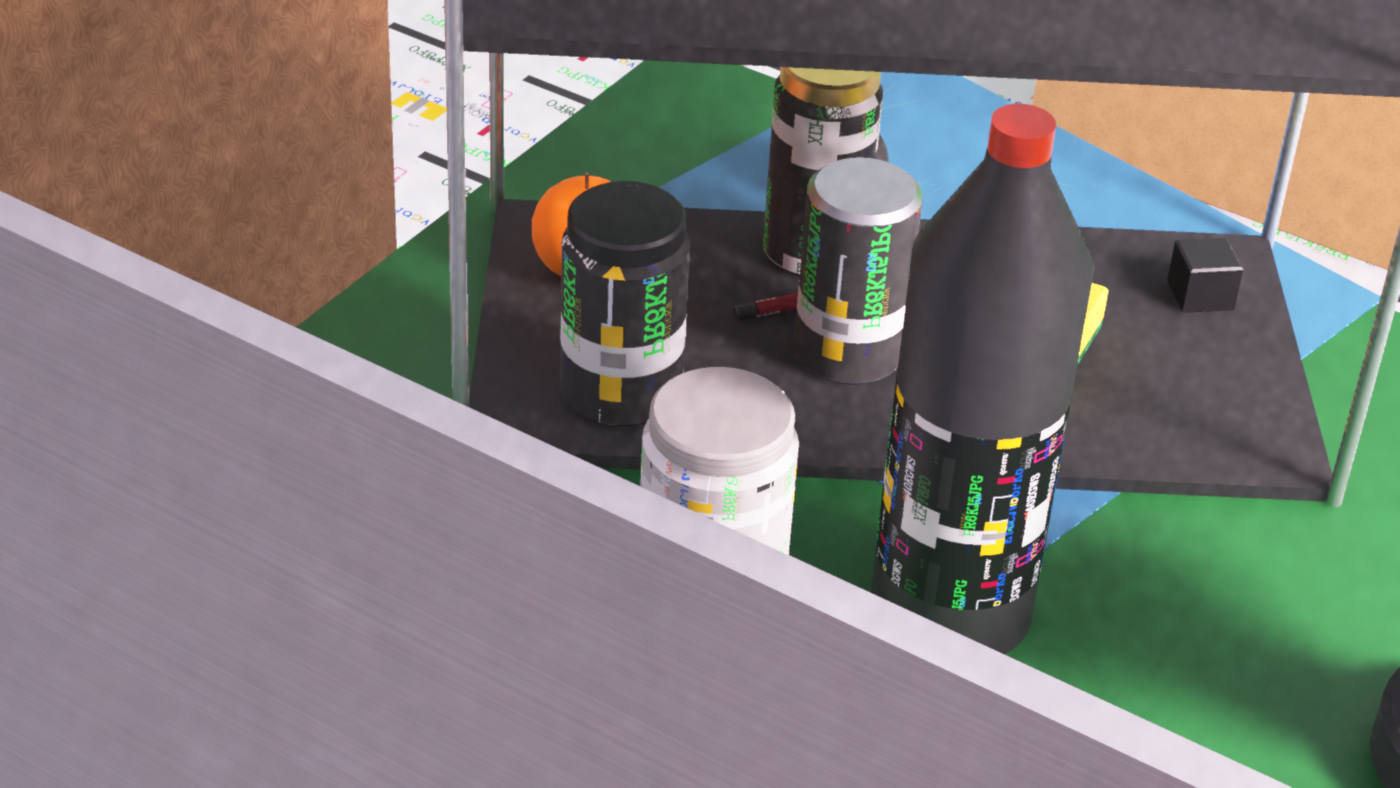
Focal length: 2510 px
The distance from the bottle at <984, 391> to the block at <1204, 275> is 38 cm.
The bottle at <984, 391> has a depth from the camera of 121 cm.
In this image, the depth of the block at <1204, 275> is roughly 154 cm.
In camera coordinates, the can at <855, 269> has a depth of 143 cm.
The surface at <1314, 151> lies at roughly 290 cm from the camera.
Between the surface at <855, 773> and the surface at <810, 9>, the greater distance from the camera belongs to the surface at <810, 9>.
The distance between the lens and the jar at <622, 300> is 138 cm.
